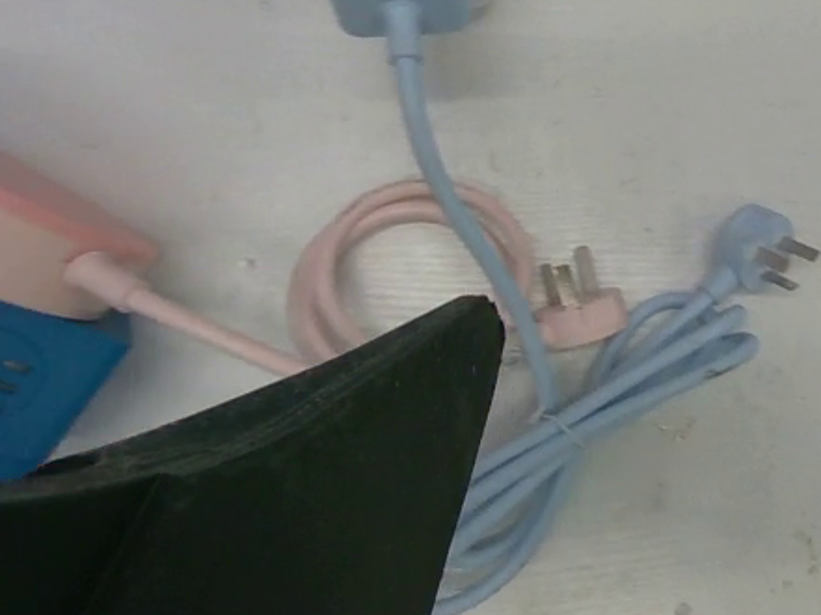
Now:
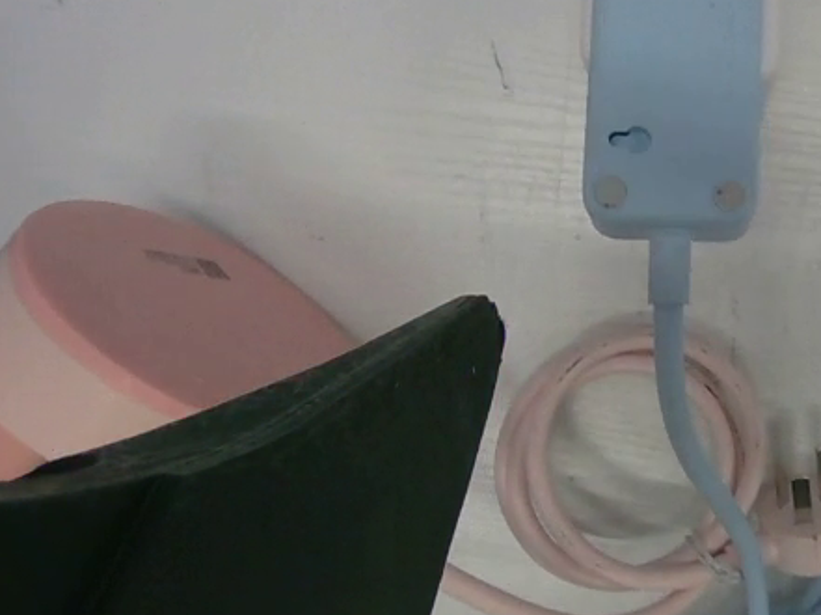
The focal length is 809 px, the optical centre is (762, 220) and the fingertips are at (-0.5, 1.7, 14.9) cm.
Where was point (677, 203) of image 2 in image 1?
out of view
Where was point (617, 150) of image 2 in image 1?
out of view
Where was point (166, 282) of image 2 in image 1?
out of view
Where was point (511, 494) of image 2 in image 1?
[302, 324]
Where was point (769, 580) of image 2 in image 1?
[552, 361]
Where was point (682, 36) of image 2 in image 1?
out of view
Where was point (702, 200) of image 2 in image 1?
out of view
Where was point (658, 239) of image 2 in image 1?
[388, 12]
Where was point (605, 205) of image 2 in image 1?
out of view
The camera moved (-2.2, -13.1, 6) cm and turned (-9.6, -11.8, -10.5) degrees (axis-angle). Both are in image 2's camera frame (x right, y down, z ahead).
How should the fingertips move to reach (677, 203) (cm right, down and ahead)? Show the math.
In image 1: out of view, so can't triangulate
Depth by eye ≈ 19.3 cm
Right of the camera = (x - centre x) · depth / focal length = (677 - 762) · 19.3 / 809 = -2.0 cm
Down from the camera = (y - centre y) · depth / focal length = (203 - 220) · 19.3 / 809 = -0.4 cm
Offset = (right, down, depth) - fingertips = (-2.0, -0.4, 19.3) - (-0.5, 1.7, 14.9) = (-1.5, -2.1, 4.4) cm
Is that point where the fingertips would close? no
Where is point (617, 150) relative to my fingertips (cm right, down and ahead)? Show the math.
In image 1: out of view, so can't triangulate
Depth by eye ≈ 19.3 cm
Right of the camera = (x - centre x) · depth / focal length = (617 - 762) · 19.3 / 809 = -3.5 cm
Down from the camera = (y - centre y) · depth / focal length = (150 - 220) · 19.3 / 809 = -1.7 cm
Offset = (right, down, depth) - fingertips = (-3.5, -1.7, 19.3) - (-0.5, 1.7, 14.9) = (-3.0, -3.4, 4.4) cm
Is that point where the fingertips would close? no
